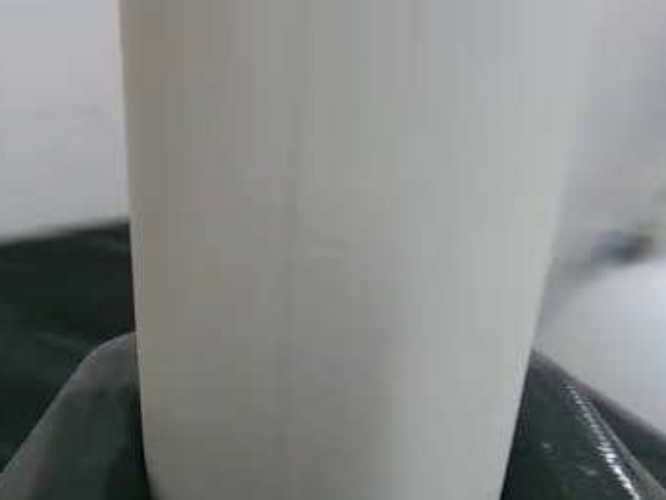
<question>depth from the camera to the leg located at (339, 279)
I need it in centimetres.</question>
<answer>5.5cm</answer>
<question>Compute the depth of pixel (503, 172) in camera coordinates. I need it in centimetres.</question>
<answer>5.7cm</answer>
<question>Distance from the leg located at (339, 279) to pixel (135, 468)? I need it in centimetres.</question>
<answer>2.4cm</answer>
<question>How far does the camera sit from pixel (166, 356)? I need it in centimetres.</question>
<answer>5.9cm</answer>
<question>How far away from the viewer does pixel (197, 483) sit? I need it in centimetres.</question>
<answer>6.0cm</answer>
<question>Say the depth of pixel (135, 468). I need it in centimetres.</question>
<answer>6.2cm</answer>
